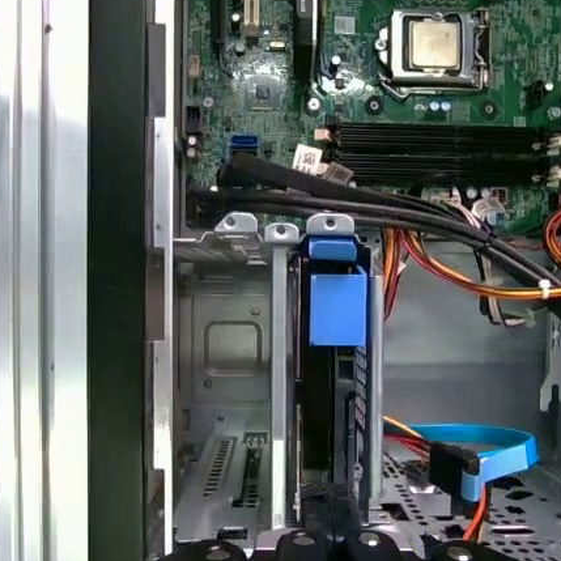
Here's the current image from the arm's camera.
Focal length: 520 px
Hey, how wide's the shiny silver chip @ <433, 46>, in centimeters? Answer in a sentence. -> I'd say 3.4 centimeters.
